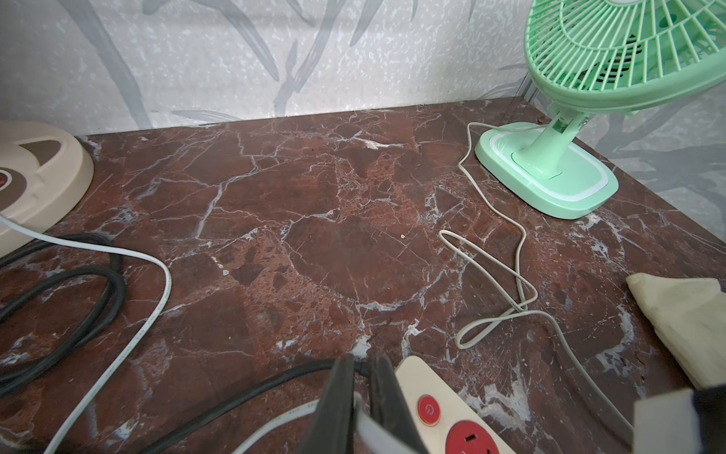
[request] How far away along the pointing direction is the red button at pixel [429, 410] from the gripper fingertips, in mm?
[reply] 41
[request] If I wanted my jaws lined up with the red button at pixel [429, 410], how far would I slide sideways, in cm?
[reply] right 4.7
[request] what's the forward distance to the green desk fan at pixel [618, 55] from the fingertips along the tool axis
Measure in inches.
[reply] 8.7
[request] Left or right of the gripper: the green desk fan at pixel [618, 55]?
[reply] right
